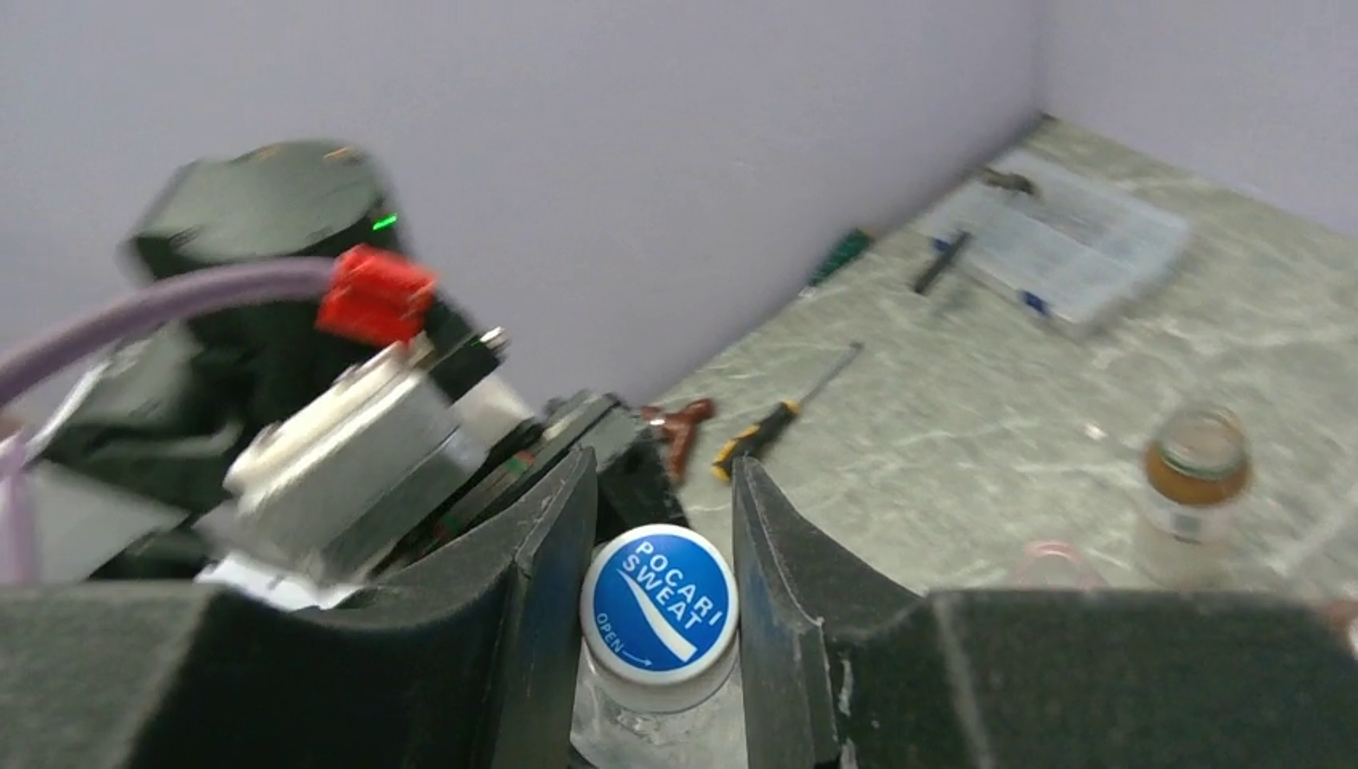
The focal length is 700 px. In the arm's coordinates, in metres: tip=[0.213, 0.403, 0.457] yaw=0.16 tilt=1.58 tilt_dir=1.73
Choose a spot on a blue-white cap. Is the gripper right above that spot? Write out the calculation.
Blue-white cap: pixel (657, 599)
Where the gripper would land: below the picture
Offset right in the picture ≈ 0.001 m
Offset up in the picture ≈ -0.031 m (as if seen from straight overhead; perspective puts the point's pixel above the landing spot)
Picture right, in the arm's axes = (cos(yaw), sin(yaw)) = (cos(0.16), sin(0.16)) = (0.987, 0.159)
Picture up, in the arm's axes = (-sin(yaw), cos(yaw)) = (-0.159, 0.987)
Move = offset right × picture right + offset up × picture up = 0.001 × (0.987, 0.159) + (-0.031) × (-0.159, 0.987) = (0.006, -0.030) m
Goal = tip + move = (0.213, 0.403) + (0.006, -0.030) = (0.219, 0.373) m
Length of the move = √(0.006² + (-0.030)²) = 0.031 m
Lined up (within 0.02 m)? 0.031 ≥ 0.02, so no
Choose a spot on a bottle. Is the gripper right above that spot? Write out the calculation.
Bottle: pixel (1200, 471)
Where the gripper would land: below the picture
Offset right in the picture ≈ 0.175 m
Offset up in the picture ≈ 0.127 m
Picture right, in the arm's axes = (cos(yaw), sin(yaw)) = (cos(0.16), sin(0.16)) = (0.987, 0.159)
Picture up, in the arm's axes = (-sin(yaw), cos(yaw)) = (-0.159, 0.987)
Move = offset right × picture right + offset up × picture up = 0.175 × (0.987, 0.159) + 0.127 × (-0.159, 0.987) = (0.153, 0.153) m
Goal = tip + move = (0.213, 0.403) + (0.153, 0.153) = (0.366, 0.556) m
Length of the move = √(0.153² + 0.153²) = 0.216 m
Lined up (within 0.02 m)? 0.216 ≥ 0.02, so no
